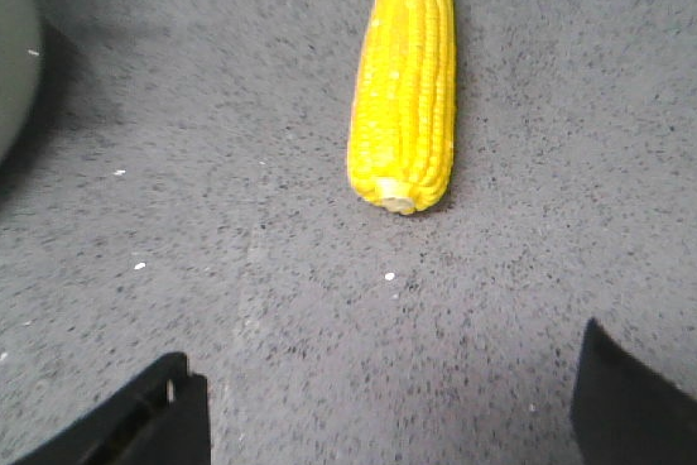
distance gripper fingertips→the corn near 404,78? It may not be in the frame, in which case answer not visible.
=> Around 21.0cm
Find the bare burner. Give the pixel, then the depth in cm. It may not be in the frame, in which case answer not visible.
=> not visible
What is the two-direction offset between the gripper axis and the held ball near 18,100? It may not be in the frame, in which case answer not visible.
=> not visible
